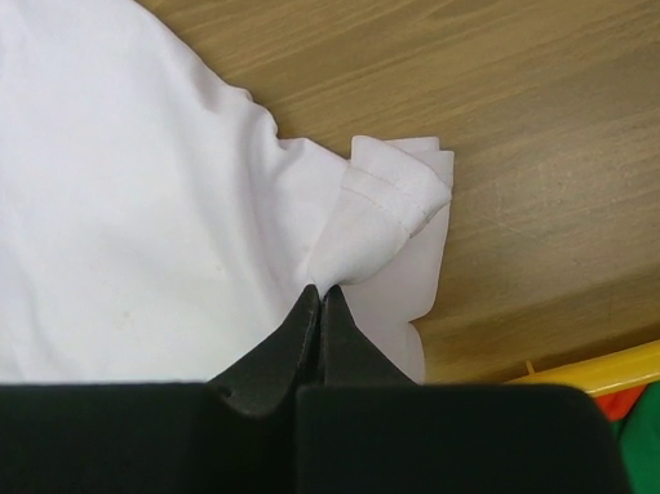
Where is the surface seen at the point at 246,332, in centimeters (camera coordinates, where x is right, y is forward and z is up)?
(-4.6, 28.3, -4.7)

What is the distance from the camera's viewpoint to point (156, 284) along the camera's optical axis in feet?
0.990

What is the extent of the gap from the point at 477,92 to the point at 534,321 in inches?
4.75

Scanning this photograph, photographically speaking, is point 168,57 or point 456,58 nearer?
point 456,58

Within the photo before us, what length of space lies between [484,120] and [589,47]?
0.061m

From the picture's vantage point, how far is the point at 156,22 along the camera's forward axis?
0.978 ft

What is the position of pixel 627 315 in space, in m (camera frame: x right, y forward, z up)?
(0.141, 0.237, -0.033)

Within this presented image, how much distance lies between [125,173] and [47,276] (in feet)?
0.294

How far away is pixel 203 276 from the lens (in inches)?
11.30

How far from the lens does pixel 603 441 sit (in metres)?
0.032

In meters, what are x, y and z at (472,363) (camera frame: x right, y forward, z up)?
(0.072, 0.258, -0.059)

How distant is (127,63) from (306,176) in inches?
5.70

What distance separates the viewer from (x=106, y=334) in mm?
315

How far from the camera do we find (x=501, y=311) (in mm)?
254

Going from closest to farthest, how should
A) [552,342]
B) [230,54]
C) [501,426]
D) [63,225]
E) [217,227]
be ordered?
[501,426], [552,342], [217,227], [230,54], [63,225]

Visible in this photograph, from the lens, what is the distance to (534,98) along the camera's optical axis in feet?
0.822

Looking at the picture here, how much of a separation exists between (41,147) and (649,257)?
1.191ft

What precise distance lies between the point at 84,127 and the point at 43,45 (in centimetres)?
6.9

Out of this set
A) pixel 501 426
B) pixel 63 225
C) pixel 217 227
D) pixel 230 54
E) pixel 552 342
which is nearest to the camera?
pixel 501 426

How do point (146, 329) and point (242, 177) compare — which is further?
point (146, 329)

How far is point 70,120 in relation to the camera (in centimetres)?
32.9

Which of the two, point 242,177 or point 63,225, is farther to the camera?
point 63,225

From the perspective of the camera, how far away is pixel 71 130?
0.328 metres
